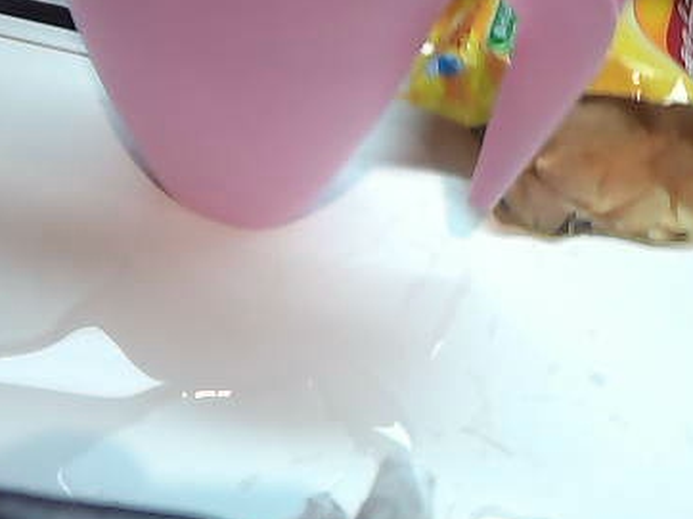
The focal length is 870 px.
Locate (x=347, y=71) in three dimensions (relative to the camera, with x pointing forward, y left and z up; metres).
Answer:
(0.288, 0.000, 0.063)

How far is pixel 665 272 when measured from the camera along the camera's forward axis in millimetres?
437

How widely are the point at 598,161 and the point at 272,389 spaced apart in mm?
196

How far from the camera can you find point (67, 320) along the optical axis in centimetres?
38.7

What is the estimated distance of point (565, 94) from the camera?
0.996 ft

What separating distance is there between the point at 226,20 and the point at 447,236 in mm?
197

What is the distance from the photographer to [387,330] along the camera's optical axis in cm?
40.2

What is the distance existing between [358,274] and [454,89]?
0.100 metres

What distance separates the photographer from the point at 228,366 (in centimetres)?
38.5

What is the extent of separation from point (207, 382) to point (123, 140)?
13.3 cm

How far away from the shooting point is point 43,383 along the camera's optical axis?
37.4 centimetres

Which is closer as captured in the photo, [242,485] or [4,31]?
[242,485]

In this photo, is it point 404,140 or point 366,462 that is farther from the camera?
point 404,140

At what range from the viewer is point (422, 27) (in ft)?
0.912

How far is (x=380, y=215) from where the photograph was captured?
43.3cm

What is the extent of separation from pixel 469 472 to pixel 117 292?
17.2 centimetres

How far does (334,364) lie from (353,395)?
0.054 feet

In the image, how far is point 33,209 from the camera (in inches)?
16.19

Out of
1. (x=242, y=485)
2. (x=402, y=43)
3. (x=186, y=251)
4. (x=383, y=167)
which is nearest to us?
(x=402, y=43)

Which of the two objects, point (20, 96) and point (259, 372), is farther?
point (20, 96)

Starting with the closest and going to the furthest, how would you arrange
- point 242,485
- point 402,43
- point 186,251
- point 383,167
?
1. point 402,43
2. point 242,485
3. point 186,251
4. point 383,167

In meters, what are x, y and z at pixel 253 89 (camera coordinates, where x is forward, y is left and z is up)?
(0.299, 0.032, 0.059)

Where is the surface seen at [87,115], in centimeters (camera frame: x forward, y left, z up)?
(44.0, 12.8, 7.1)
